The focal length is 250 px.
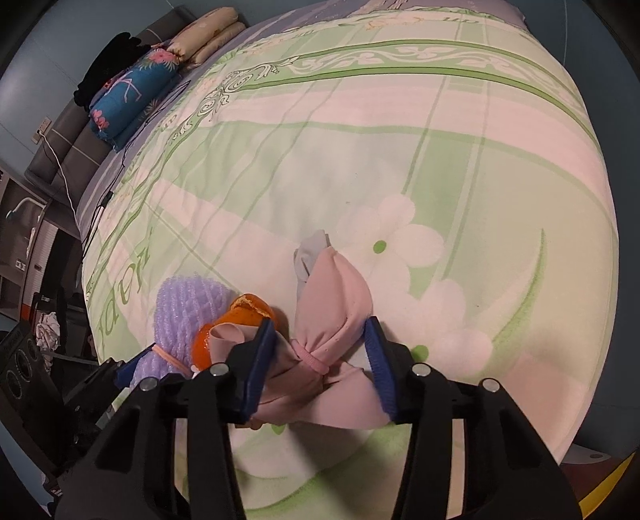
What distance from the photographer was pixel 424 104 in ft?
0.546

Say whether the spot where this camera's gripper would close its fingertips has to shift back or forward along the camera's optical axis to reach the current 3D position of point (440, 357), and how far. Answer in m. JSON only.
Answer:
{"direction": "back", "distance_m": 0.026}

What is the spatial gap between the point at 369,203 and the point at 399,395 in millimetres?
123

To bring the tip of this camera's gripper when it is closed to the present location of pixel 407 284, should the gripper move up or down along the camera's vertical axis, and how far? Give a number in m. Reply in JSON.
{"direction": "up", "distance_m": 0.024}

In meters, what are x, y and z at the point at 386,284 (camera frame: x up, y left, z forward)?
(-0.013, -0.037, 0.131)

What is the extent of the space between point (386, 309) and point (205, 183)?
263 mm

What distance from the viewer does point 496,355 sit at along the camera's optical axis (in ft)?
0.292

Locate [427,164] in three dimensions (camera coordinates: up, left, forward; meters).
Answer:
(0.065, -0.074, 0.147)

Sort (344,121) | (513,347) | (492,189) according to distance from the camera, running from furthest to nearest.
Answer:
(344,121) → (492,189) → (513,347)

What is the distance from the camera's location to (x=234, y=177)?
0.249 m

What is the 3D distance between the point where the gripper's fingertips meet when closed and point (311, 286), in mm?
23

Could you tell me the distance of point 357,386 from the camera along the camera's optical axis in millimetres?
104

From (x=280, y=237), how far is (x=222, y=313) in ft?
0.237

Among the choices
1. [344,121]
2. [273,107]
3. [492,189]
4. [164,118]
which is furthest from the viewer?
[164,118]

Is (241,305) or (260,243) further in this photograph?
(260,243)

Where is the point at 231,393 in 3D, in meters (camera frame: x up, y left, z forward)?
(-0.044, 0.029, 0.068)

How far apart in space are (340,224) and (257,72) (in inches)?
16.91

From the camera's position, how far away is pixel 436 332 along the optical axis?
0.357 ft

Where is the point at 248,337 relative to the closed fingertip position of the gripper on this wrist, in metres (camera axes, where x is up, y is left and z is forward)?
(-0.001, 0.036, -0.015)

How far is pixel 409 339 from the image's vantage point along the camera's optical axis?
114mm

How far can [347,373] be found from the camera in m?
0.115

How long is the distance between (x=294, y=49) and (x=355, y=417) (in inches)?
22.19

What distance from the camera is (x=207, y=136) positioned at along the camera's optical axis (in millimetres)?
335

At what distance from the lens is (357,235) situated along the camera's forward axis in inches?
6.04

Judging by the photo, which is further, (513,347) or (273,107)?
(273,107)

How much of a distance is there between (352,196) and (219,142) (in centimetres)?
24.5

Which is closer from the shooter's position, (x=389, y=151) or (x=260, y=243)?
(x=389, y=151)
